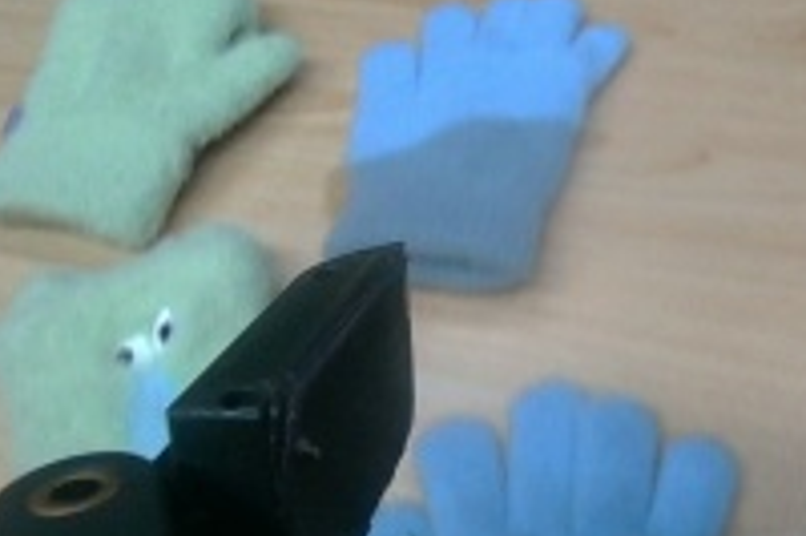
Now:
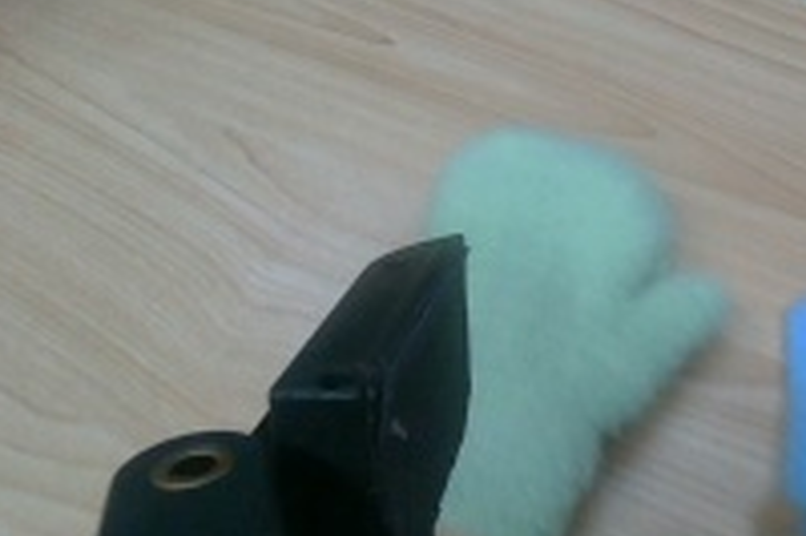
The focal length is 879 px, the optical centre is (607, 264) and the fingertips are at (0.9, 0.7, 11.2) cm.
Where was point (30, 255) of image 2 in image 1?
out of view
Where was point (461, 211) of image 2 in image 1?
[76, 15]
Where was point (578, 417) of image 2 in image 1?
[163, 126]
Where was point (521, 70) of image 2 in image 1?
out of view
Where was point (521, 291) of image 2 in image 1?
[122, 54]
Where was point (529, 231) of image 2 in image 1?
[130, 18]
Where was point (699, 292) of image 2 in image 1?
[275, 42]
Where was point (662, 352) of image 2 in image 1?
[241, 85]
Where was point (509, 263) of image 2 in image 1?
[113, 39]
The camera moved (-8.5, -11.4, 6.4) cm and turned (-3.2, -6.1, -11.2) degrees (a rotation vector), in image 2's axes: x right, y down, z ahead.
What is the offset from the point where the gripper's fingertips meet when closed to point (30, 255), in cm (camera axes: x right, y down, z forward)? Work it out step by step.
Same point in image 1: out of view, so can't triangulate
Estimated depth ≈ 25.1 cm
Right of the camera = (x - centre x) * depth / focal length = (30 - 607) * 25.1 / 879 = -16.5 cm
Down from the camera = (y - centre y) * depth / focal length = (255 - 264) * 25.1 / 879 = -0.3 cm
From the fingertips = (right, down, depth) - fingertips = (-16.5, -0.3, 25.1) - (0.9, 0.7, 11.2) = (-17.4, -1.0, 13.9) cm
Between the fingers? no
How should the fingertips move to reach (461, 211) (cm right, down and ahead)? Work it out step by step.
Same point in image 1: (76, 15)
Lens distortion: small
With the camera's turn undone = (76, 15) rotated by (3.2, 6.1, 11.2) degrees = (247, -111)
Parallax in y = -111 - 211 = -322 px
Pixels from centre = -111 - 264 = -375 px
Depth = (focal length * move down - pixels from centre * move ahead) / parallax = (879 * (-11.4) - (-375) * 6.4) / (-322) = (-10020.6 - (-2400)) / (-322) = -7620.6 / (-322) = 23.7 cm
Right of the camera = (x - centre x) * depth / focal length = (461 - 607) * 23.7 / 879 = -3.9 cm
Down from the camera = (y - centre y) * depth / focal length = (211 - 264) * 23.7 / 879 = -1.4 cm
From the fingertips = (right, down, depth) - fingertips = (-3.9, -1.4, 23.7) - (0.9, 0.7, 11.2) = (-4.8, -2.1, 12.5) cm
Between the fingers? no
